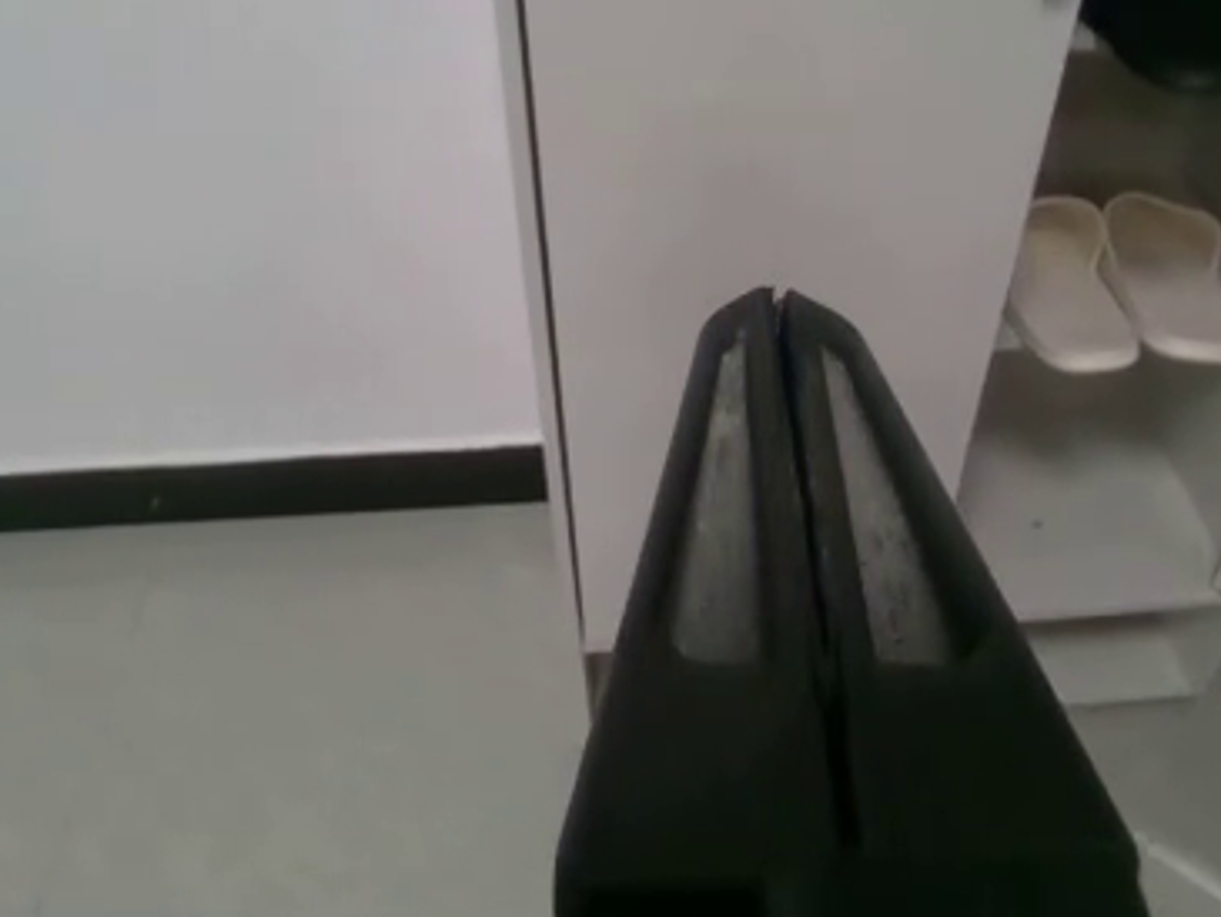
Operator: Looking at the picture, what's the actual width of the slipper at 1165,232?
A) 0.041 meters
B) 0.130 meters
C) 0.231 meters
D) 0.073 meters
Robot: D
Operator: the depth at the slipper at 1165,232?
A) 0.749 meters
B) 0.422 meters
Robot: A
